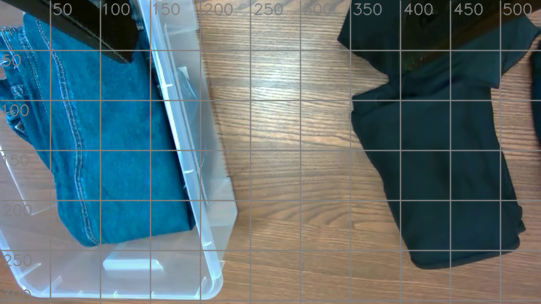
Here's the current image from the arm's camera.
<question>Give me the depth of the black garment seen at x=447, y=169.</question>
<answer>0.300 m</answer>
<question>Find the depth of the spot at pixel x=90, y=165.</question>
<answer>0.339 m</answer>
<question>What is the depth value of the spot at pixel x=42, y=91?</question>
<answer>0.336 m</answer>
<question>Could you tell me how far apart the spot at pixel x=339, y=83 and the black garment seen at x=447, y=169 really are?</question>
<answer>0.156 m</answer>
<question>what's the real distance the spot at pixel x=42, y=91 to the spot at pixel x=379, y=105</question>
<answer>0.404 m</answer>
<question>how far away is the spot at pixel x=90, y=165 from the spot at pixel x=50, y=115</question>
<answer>0.081 m</answer>
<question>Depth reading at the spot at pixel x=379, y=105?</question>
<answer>0.305 m</answer>
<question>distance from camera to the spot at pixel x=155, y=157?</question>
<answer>0.328 m</answer>
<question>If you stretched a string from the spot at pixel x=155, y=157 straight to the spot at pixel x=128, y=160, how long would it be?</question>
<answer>0.035 m</answer>
